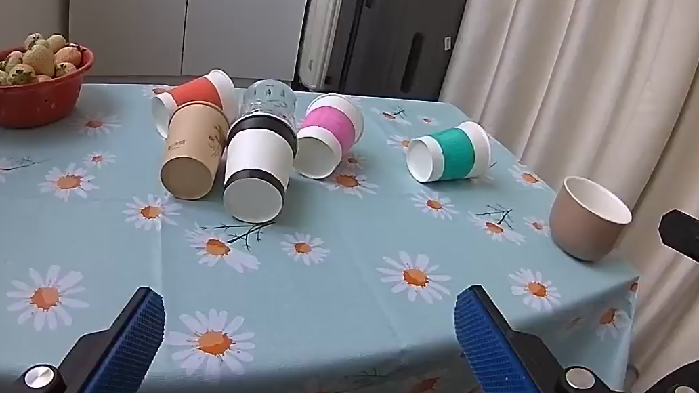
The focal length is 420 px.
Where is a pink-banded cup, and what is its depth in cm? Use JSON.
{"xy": [330, 135], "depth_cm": 44.3}
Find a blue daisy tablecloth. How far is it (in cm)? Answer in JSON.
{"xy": [94, 244], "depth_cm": 31.3}
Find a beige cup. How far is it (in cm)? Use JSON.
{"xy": [589, 218], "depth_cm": 37.7}
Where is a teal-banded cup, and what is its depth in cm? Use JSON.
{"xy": [449, 150], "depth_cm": 47.6}
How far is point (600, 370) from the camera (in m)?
0.40
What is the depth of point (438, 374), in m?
0.32
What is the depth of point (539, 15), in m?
1.05
